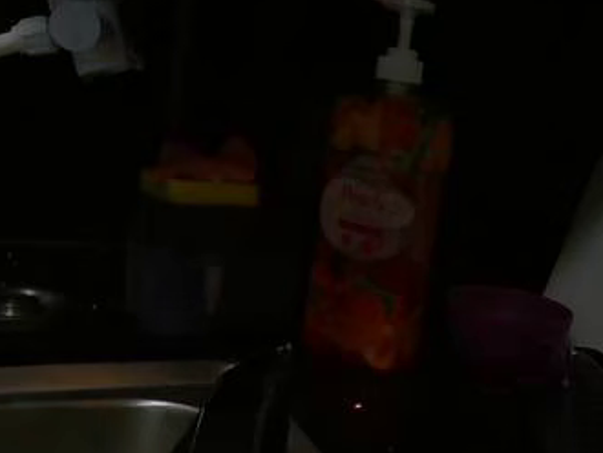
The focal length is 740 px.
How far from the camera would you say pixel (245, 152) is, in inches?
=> 23 in.
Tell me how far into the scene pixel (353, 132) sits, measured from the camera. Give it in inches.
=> 21 in.
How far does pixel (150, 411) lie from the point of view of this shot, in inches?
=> 20 in.
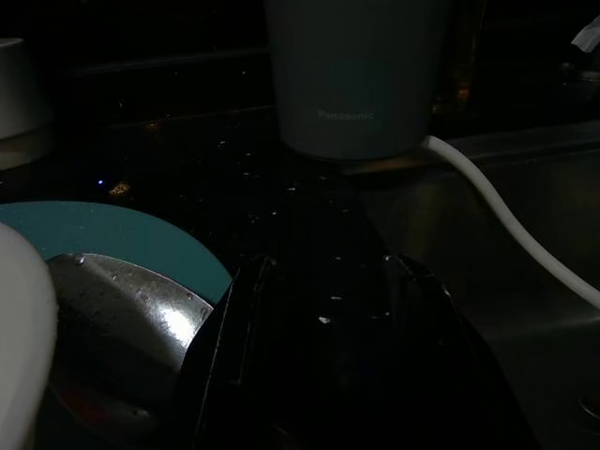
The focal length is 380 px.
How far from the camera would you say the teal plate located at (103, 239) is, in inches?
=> 6 in.
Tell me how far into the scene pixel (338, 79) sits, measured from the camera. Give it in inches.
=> 9 in.
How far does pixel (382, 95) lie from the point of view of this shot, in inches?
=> 10 in.
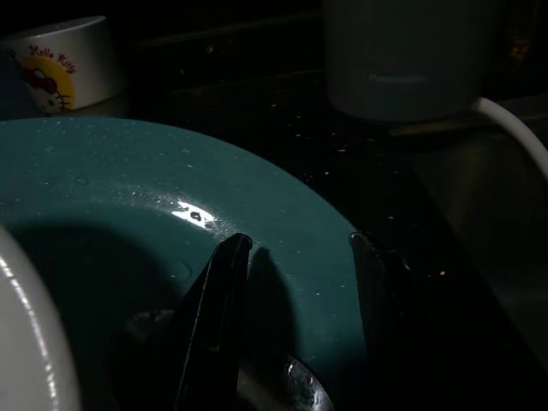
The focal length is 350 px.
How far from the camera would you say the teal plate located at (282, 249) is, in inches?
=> 5 in.
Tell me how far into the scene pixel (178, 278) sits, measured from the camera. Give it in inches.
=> 5 in.
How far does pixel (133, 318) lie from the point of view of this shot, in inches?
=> 4 in.
